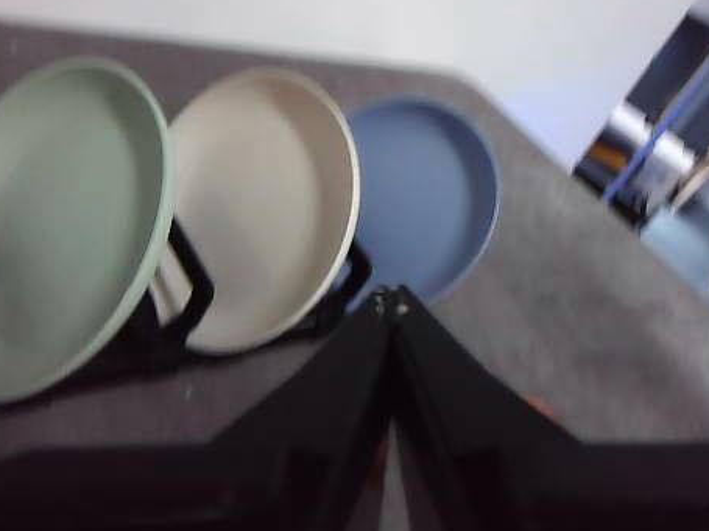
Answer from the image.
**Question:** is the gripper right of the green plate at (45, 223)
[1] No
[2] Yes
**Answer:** 2

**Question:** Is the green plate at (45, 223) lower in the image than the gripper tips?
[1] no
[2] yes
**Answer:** 1

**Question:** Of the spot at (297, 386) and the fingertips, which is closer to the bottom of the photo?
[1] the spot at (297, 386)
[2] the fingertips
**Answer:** 1

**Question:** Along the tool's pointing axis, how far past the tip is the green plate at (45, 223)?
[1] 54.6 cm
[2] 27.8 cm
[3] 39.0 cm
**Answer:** 2

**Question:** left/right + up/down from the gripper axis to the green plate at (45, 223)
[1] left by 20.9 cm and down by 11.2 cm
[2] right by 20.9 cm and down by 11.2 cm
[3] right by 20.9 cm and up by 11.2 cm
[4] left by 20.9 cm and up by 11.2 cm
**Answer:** 1

